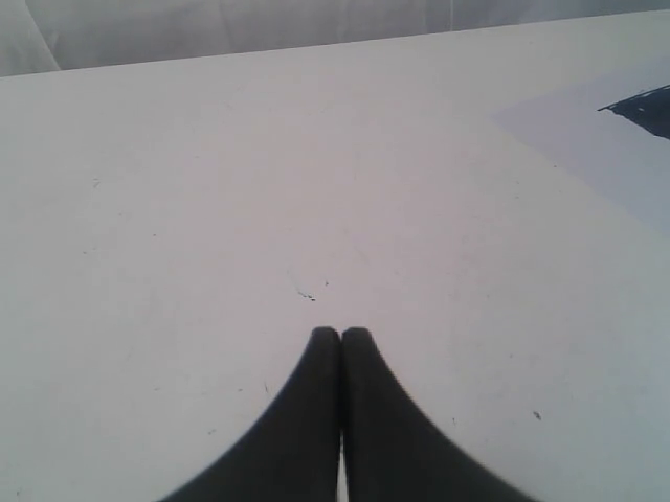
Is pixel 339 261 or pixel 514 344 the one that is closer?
pixel 514 344

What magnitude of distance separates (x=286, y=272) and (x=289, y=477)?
0.953 ft

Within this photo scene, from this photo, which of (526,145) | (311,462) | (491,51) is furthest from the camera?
(491,51)

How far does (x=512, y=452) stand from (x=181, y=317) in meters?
0.20

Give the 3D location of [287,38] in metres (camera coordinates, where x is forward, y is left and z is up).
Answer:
(0.764, 0.067, 0.280)

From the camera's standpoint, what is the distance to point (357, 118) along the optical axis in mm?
525

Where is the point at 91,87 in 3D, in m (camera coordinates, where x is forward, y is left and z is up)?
(0.679, 0.315, 0.183)

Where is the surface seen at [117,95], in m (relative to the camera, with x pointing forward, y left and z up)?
(0.645, 0.267, 0.164)

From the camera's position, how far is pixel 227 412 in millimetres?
270

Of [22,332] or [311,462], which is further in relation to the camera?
[22,332]

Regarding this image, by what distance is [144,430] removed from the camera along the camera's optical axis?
0.27 meters

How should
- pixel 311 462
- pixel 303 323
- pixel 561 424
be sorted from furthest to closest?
pixel 303 323 > pixel 561 424 > pixel 311 462

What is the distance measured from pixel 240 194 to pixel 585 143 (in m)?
0.30

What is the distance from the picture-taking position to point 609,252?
338 mm

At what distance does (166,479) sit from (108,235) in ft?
0.73

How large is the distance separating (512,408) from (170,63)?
0.64 metres

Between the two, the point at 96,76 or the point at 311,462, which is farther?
the point at 96,76

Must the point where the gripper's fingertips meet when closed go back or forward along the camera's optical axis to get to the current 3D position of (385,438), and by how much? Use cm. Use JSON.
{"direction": "back", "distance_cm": 4.6}

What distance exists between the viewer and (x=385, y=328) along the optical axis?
0.30 meters

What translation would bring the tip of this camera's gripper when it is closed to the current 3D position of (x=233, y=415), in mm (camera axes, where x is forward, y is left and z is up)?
(148, 53, -65)

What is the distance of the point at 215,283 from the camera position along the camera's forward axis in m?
0.35

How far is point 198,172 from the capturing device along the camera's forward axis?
475mm

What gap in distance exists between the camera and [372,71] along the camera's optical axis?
2.032ft

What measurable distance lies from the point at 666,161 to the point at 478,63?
9.98 inches

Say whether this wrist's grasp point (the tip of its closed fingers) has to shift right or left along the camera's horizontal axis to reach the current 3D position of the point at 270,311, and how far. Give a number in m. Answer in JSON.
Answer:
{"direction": "left", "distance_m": 0.041}

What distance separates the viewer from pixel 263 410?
0.27m

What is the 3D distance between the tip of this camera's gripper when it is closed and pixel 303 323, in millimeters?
197
